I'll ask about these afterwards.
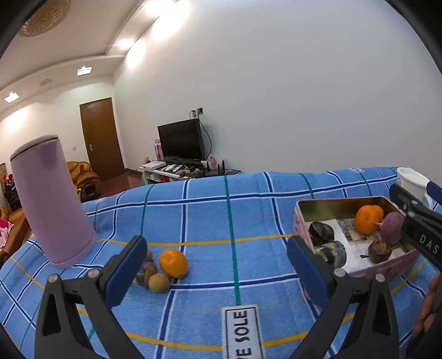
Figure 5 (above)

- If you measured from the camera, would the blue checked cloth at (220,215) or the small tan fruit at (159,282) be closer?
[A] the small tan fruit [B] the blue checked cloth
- A
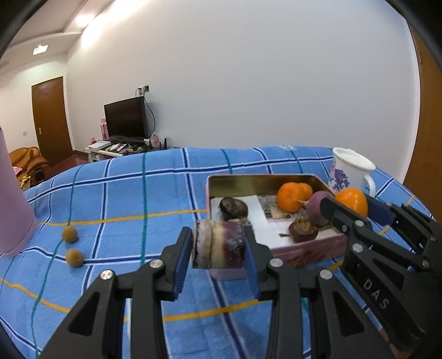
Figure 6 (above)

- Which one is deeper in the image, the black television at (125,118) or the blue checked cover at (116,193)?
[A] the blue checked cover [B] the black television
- B
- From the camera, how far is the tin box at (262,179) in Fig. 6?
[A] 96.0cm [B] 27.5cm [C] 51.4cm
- B
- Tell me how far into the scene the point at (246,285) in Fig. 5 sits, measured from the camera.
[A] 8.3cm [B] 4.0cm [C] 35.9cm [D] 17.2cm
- D
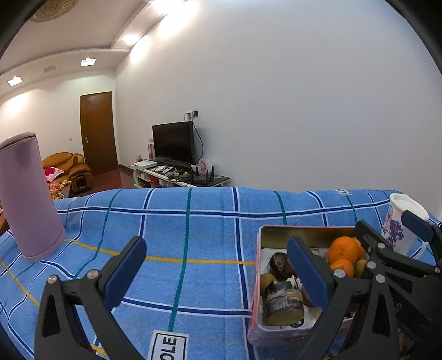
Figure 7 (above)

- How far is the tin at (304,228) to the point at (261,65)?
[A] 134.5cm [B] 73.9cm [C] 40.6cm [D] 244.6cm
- A
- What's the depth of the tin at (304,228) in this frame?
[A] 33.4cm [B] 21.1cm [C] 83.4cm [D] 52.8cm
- B
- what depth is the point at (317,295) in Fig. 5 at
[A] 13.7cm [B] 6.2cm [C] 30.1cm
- B
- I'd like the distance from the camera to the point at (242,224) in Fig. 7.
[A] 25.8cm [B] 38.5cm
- A
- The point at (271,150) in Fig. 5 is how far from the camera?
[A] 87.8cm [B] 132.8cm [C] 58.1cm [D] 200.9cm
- B
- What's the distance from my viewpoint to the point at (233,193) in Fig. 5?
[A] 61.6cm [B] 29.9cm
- B
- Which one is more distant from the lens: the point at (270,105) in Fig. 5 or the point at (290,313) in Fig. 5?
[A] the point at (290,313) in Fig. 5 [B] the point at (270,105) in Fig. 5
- B
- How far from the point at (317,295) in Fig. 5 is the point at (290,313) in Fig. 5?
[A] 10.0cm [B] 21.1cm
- A
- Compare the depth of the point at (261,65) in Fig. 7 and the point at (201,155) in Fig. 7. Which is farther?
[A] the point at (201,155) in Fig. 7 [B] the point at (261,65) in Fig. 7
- A
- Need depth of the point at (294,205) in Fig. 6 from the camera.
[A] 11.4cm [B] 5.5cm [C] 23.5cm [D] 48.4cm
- C
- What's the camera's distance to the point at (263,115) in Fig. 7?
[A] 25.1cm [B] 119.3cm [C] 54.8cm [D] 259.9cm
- B
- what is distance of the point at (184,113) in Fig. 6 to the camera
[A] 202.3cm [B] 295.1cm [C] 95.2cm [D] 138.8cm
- D
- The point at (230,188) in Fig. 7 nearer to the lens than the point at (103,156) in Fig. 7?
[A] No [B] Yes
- B
